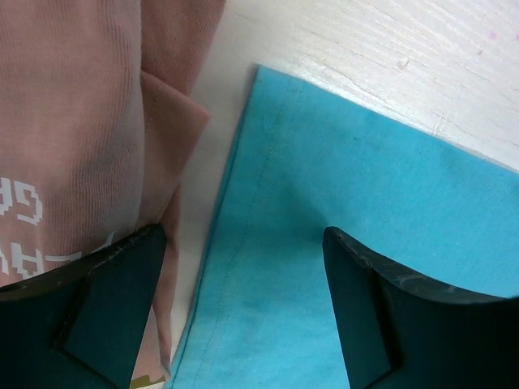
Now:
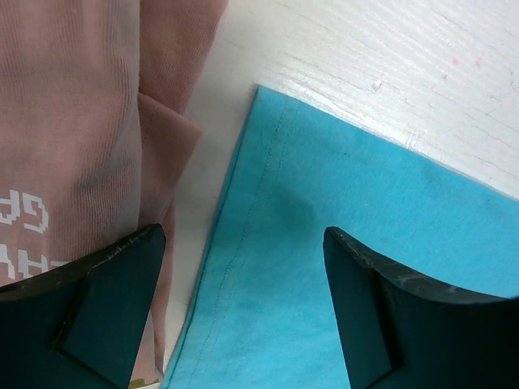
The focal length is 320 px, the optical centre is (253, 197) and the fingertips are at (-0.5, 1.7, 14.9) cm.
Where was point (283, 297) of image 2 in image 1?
[290, 294]
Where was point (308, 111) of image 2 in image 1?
[314, 92]
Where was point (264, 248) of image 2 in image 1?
[268, 243]
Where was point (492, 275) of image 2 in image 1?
[516, 270]
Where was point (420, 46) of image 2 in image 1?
[453, 18]
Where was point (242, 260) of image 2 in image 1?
[245, 256]
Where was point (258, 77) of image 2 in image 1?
[271, 55]
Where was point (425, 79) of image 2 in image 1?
[457, 55]
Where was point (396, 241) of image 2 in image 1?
[411, 233]
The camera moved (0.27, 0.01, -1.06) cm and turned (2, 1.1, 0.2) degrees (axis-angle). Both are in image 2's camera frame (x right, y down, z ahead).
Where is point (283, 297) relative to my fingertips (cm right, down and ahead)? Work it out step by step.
In image 1: (290, 294)
Lens distortion: small
Corrected for the turn = (290, 294) rotated by (-2, -1.1, -0.2) degrees = (285, 306)
Shift in y = 306 - 297 = 9 px, too small to triangulate
Estimated depth ~ 17.8 cm
Right of the camera = (x - centre x) * depth / focal length = (283 - 253) * 17.8 / 320 = 1.7 cm
Down from the camera = (y - centre y) * depth / focal length = (297 - 197) * 17.8 / 320 = 5.6 cm
Offset = (right, down, depth) - fingertips = (1.7, 5.6, 17.8) - (-0.5, 1.7, 14.9) = (2.2, 3.9, 2.9) cm
If I closed now, would that point be between the fingertips? no
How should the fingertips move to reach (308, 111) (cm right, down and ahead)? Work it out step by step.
In image 1: (314, 92)
Lens distortion: small
Corrected for the turn = (314, 92) rotated by (-2, -1.1, -0.2) degrees = (307, 104)
Shift in y = 104 - 111 = -7 px, too small to triangulate
Estimated depth ~ 14.8 cm
Right of the camera = (x - centre x) * depth / focal length = (308 - 253) * 14.8 / 320 = 2.5 cm
Down from the camera = (y - centre y) * depth / focal length = (111 - 197) * 14.8 / 320 = -4.0 cm
Offset = (right, down, depth) - fingertips = (2.5, -4.0, 14.8) - (-0.5, 1.7, 14.9) = (3.0, -5.7, -0.1) cm
If I closed now, would that point be between the fingertips? no
